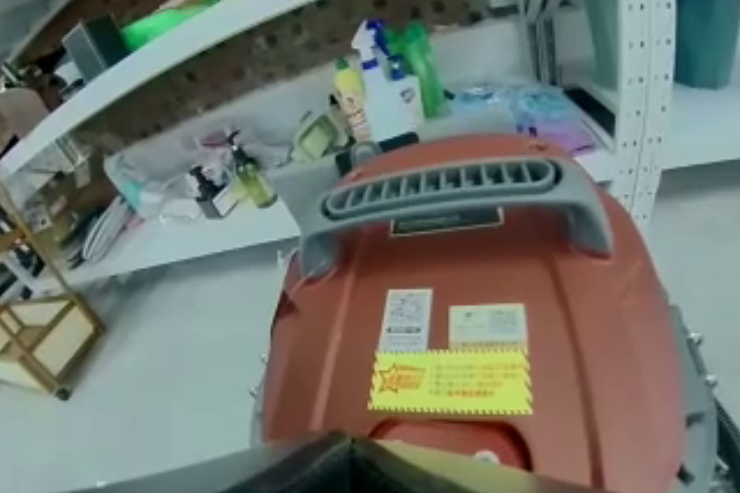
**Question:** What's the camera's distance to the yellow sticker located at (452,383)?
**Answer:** 13.0 cm, roughly.

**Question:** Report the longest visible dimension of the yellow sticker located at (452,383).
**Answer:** It's about 6.3 cm long.

